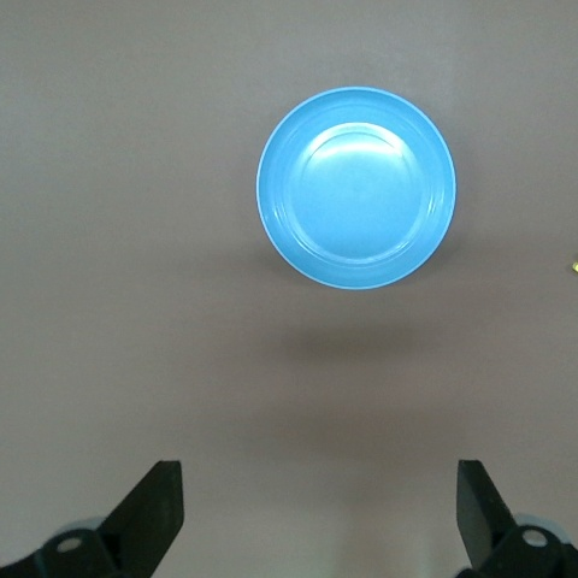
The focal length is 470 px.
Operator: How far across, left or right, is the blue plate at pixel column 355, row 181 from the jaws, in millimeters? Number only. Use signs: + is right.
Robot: +15
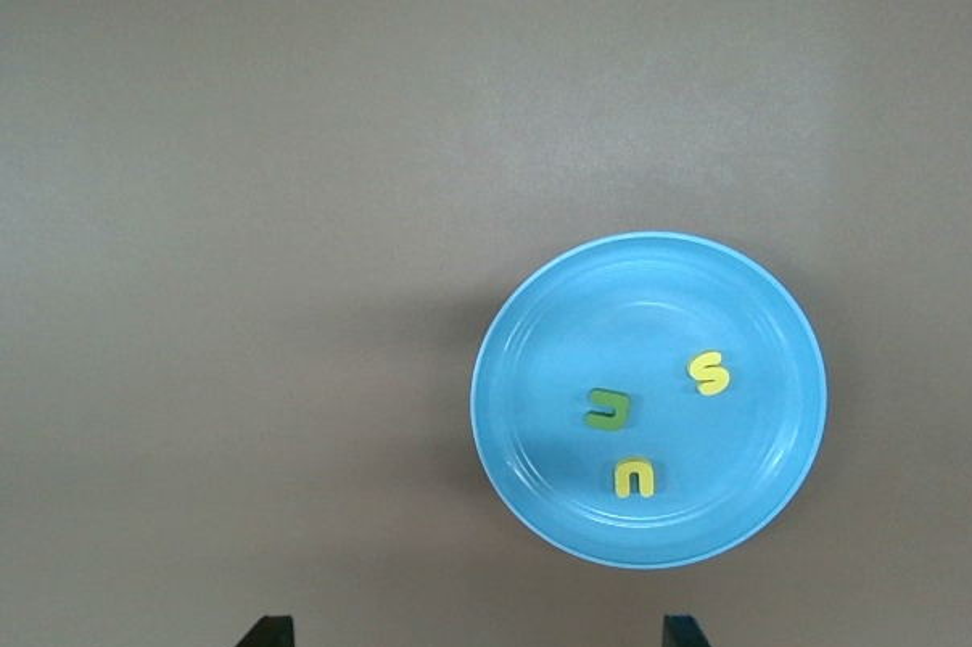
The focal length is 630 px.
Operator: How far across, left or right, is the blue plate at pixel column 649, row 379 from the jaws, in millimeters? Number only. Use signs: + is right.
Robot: +86
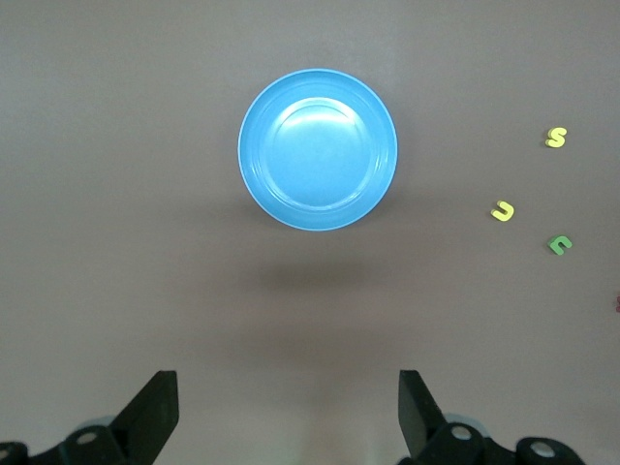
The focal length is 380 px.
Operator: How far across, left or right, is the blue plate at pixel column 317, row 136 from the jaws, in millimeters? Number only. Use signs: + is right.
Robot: +15
